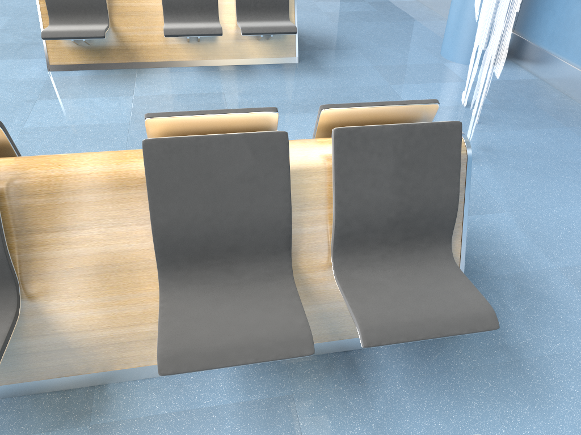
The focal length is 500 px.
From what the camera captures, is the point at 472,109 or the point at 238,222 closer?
the point at 238,222

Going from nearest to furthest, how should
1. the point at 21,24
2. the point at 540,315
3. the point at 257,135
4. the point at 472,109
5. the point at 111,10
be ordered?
the point at 257,135 → the point at 540,315 → the point at 472,109 → the point at 111,10 → the point at 21,24

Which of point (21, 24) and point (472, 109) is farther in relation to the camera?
point (21, 24)

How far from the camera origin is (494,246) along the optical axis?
8.83 ft

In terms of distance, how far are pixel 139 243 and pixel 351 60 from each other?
377cm

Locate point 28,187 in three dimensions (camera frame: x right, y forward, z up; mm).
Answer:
(-874, 1680, 101)

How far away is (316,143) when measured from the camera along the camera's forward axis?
1.89 m

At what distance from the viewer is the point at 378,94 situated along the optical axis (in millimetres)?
4310

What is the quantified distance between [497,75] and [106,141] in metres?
2.78

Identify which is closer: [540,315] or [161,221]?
[161,221]

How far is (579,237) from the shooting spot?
2.79 metres

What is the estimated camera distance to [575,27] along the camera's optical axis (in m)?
4.32

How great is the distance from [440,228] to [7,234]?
1.57 metres

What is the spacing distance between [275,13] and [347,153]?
11.0 ft

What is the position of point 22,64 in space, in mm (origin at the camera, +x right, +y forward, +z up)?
(-2444, 4596, 1402)

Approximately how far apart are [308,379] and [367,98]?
285 cm

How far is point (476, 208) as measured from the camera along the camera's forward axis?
2974 mm

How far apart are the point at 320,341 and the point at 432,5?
19.6ft

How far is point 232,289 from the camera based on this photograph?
183 centimetres

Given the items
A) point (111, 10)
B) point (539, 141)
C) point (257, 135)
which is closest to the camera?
point (257, 135)

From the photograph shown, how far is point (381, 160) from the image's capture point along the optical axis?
182 centimetres

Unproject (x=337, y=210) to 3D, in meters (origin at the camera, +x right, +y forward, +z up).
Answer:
(0.17, 1.84, 0.03)

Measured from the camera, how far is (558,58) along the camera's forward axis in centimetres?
451
